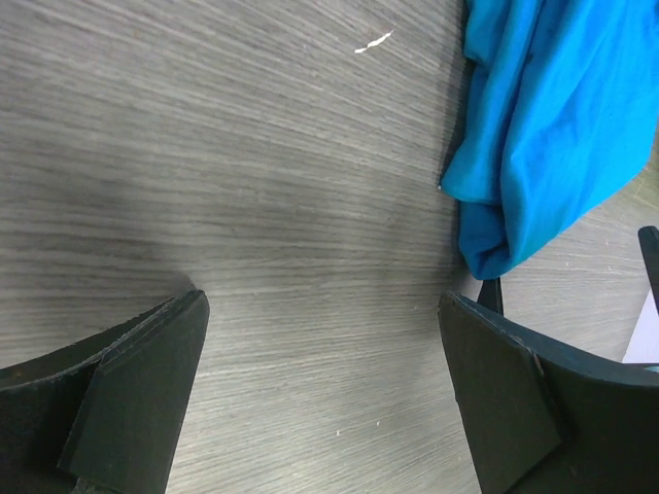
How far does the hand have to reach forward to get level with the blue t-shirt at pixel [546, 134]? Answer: 10.6 cm
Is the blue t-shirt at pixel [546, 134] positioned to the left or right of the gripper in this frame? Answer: right
